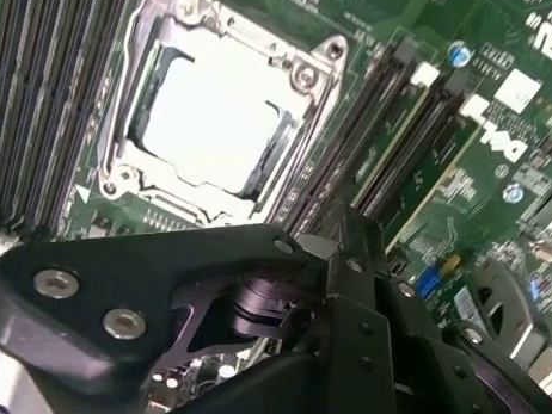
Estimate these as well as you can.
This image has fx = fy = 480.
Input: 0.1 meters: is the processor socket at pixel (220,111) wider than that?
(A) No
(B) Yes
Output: A
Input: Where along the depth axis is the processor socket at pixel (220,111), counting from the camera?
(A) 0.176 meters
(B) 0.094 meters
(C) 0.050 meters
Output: A
